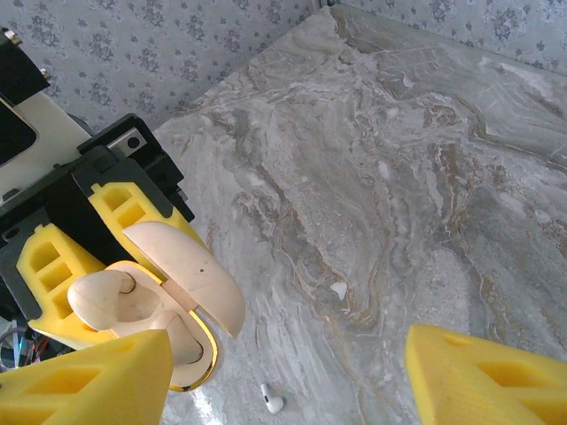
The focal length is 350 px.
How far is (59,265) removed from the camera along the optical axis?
13.6 cm

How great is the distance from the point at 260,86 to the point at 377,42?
9.13 inches

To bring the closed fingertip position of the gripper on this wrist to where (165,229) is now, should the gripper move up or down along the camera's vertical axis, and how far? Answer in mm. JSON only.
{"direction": "up", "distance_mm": 30}

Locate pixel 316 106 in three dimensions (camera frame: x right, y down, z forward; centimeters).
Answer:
(5.4, -18.0, 58.9)

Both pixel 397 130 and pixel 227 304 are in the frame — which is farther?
pixel 397 130

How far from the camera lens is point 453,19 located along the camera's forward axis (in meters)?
0.566

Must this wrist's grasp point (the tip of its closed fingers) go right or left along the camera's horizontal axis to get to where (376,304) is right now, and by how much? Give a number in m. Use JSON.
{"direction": "right", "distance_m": 0.100}

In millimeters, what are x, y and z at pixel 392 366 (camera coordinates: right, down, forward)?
(107, 154, 344)

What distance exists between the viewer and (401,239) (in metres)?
0.413

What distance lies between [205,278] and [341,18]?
75.7cm

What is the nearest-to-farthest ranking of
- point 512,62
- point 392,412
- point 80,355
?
1. point 80,355
2. point 392,412
3. point 512,62

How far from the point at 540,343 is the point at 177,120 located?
671mm

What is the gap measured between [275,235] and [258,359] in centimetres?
16.0

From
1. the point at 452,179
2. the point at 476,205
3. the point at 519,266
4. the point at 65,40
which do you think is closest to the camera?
the point at 519,266

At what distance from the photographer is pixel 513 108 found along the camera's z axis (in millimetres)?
460

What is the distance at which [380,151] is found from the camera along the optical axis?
494mm

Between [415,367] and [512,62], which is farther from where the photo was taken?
[512,62]

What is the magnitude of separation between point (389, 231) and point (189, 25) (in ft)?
1.862

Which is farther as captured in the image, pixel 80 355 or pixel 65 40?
pixel 65 40

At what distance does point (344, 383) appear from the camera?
0.349 meters

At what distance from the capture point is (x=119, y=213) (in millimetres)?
140

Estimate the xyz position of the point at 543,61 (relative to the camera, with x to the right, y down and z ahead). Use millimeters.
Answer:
(368, -215, 488)

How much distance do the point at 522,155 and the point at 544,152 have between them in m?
0.023

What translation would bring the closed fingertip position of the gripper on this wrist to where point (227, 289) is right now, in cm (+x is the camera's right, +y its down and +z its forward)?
(-1.9, -1.2, 1.3)

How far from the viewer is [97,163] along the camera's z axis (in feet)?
0.501

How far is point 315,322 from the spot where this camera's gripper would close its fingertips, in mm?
314

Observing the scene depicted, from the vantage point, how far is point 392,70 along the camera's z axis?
0.578 m
